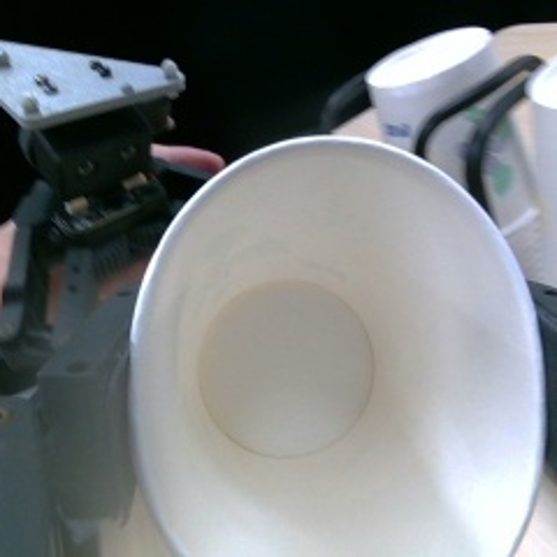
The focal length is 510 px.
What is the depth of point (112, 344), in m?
0.072
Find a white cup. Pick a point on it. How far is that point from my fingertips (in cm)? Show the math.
Where the fingertips would meet: pixel (329, 307), depth ≈ 11.2 cm
White cup: pixel (335, 381), depth ≈ 13.3 cm
Ahead = object depth − fingertip depth = 13.3 − 11.2 = 2.1 cm
Right of the fingertips ≈ 0.3 cm
Down from the fingertips ≈ 2.1 cm
Total distance = √(ahead² + right² + down²) = √(2.1² + 0.3² + 2.1²) = 3.0 cm
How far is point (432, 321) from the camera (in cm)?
9.8
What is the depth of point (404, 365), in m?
0.115
